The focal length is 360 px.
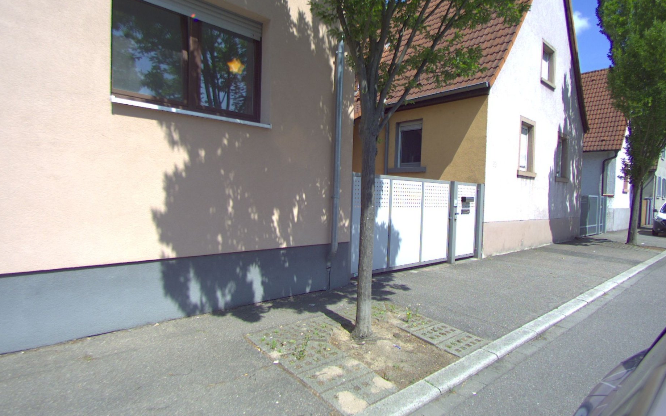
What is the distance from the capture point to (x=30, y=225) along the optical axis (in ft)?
9.85

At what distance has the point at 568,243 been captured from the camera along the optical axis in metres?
12.0

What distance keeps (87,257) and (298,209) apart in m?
2.49

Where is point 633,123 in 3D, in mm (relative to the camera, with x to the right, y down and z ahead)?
(9345, -2534, 11441)

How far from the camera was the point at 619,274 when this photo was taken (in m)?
7.45

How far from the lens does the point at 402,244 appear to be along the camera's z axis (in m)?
6.87

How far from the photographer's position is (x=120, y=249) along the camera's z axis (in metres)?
3.46

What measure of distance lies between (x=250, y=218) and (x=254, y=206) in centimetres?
15

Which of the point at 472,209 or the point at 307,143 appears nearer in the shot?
the point at 307,143

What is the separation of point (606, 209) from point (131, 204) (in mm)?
20269

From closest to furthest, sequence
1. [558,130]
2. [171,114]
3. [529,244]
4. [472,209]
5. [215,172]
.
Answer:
[171,114]
[215,172]
[472,209]
[529,244]
[558,130]

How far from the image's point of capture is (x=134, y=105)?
3.49 metres

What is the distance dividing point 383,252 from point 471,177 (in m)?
3.95

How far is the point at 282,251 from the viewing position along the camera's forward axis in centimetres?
478

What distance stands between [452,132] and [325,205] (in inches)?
221

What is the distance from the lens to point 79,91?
3193 mm

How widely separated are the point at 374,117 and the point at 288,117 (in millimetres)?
1533

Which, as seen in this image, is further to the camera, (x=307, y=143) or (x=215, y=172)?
(x=307, y=143)

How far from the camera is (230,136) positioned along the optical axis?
419 cm

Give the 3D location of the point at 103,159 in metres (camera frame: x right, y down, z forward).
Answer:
(-2.17, -0.44, 3.34)

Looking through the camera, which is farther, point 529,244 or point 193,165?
point 529,244

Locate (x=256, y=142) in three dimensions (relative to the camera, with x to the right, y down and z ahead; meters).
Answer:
(-0.95, -0.78, 4.42)

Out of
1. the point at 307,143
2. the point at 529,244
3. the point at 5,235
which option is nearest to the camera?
the point at 5,235
